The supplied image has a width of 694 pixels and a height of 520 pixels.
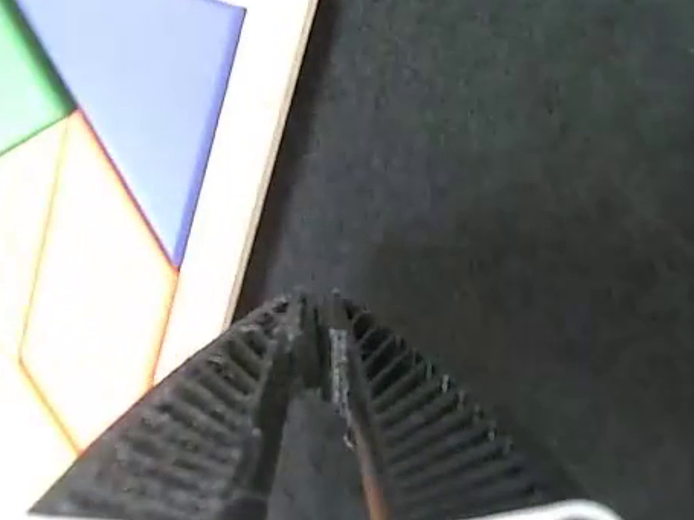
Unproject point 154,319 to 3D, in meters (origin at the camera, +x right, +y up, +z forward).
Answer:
(-0.037, -0.011, 0.136)

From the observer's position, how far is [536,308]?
0.134 metres

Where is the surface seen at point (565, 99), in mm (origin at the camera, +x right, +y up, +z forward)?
(41, 30, 126)

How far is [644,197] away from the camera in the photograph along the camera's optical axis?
129mm

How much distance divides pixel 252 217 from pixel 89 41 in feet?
0.141

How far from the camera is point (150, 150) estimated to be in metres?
0.130

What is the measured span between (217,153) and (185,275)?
0.024m

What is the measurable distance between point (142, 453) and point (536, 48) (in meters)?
0.095

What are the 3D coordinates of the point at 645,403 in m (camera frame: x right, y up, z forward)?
(0.060, -0.029, 0.136)

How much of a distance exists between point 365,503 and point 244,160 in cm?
7.4

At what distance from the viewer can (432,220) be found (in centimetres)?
13.2

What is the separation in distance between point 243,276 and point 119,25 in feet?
0.168

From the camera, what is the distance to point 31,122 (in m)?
0.130

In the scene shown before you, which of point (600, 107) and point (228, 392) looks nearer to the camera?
point (228, 392)

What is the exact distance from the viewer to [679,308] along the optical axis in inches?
5.21

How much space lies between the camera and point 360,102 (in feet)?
0.420

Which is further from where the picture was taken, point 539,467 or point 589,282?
point 589,282

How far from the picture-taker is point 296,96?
128 millimetres

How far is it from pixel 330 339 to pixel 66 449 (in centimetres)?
6.2

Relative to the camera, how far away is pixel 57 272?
0.136 metres

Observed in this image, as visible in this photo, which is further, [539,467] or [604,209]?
[604,209]
